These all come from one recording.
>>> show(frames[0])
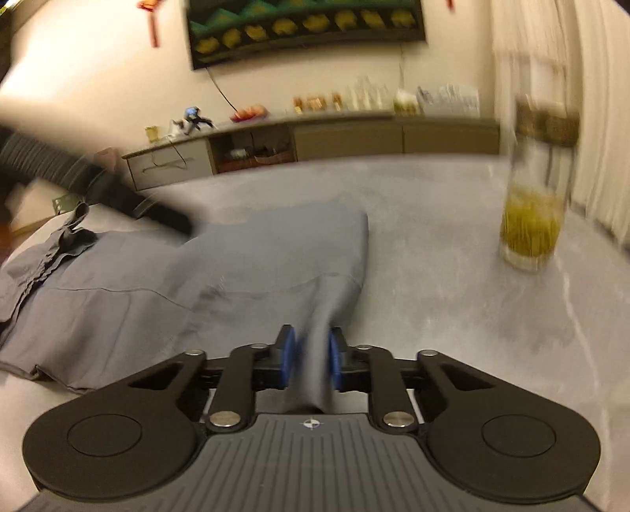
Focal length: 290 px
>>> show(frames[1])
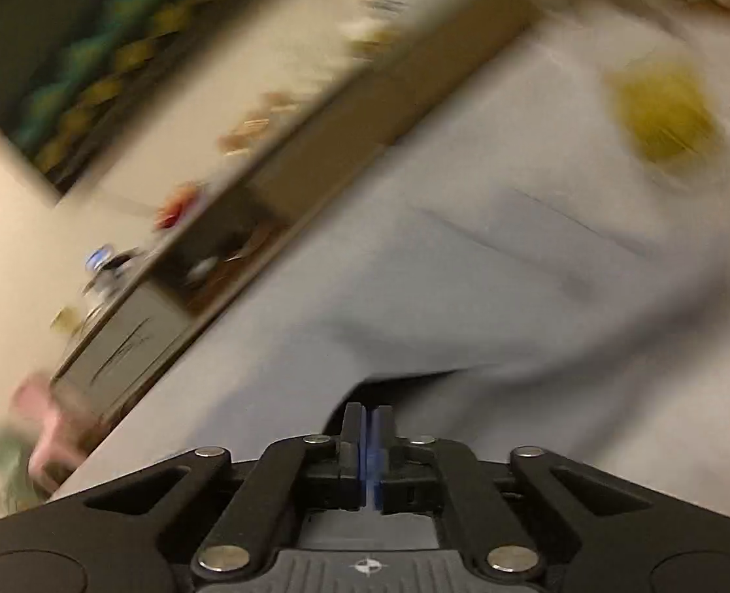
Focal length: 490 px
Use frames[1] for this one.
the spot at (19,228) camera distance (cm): 156.5
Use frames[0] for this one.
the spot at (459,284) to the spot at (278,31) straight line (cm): 167.7
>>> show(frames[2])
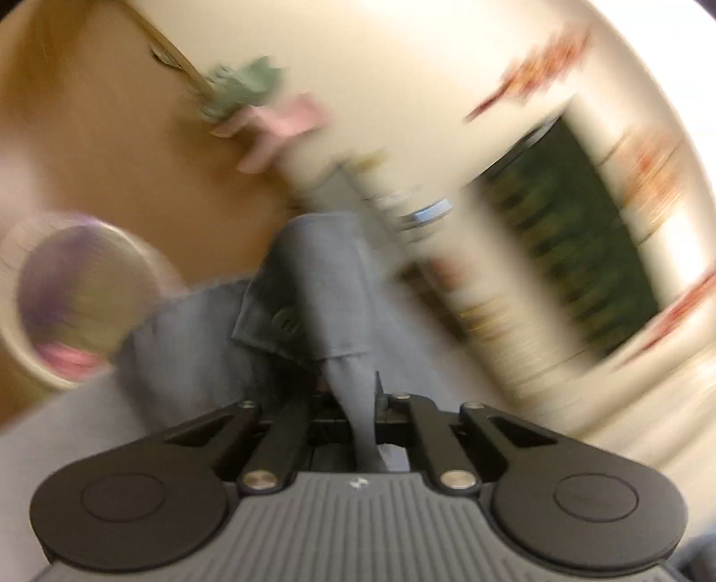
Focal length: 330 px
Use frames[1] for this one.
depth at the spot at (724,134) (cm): 23.5
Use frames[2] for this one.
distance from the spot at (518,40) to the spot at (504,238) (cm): 121.7
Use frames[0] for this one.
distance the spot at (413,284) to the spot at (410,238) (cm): 7.6
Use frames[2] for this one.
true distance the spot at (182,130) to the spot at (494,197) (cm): 157.1
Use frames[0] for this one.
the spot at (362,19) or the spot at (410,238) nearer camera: spot at (410,238)
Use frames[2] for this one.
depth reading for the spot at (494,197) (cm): 164.7
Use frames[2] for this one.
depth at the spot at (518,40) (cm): 130.4
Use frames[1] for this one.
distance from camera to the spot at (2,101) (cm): 127.0
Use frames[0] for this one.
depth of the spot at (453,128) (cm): 126.7
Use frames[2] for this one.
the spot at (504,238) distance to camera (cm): 170.1
